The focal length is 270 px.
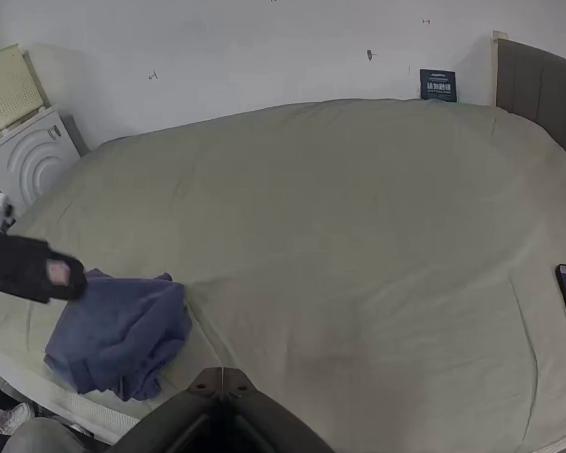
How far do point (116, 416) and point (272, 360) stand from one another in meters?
0.222

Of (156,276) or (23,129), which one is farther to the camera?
(23,129)

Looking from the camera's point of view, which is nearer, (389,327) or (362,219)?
(389,327)

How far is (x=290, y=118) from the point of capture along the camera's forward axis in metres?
0.932

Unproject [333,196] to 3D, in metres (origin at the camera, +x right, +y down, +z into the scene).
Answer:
(0.095, -0.056, 0.507)

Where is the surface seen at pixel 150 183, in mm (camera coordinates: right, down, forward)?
(-356, -125, 683)

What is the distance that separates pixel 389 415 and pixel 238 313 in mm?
218

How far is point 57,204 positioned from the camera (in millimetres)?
732

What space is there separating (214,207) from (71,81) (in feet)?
4.586

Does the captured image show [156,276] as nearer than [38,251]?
No

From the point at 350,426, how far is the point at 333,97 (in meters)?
1.189

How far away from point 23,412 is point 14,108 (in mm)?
1504

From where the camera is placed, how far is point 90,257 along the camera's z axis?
18.36 inches

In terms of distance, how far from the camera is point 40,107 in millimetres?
1064

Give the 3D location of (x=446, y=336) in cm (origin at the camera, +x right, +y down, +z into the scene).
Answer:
(20.0, 12.2, 27.6)

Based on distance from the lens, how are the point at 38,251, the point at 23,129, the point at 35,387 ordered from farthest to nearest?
the point at 23,129 → the point at 35,387 → the point at 38,251

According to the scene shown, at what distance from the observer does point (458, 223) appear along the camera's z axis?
41.3 cm

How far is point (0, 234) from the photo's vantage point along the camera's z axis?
0.506 ft

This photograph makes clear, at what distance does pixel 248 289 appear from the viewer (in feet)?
1.190

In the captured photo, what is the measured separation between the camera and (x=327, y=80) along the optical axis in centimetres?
108.0

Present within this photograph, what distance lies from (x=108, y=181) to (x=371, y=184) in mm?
785

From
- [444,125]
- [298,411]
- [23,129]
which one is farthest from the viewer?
[23,129]

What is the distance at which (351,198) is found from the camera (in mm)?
495
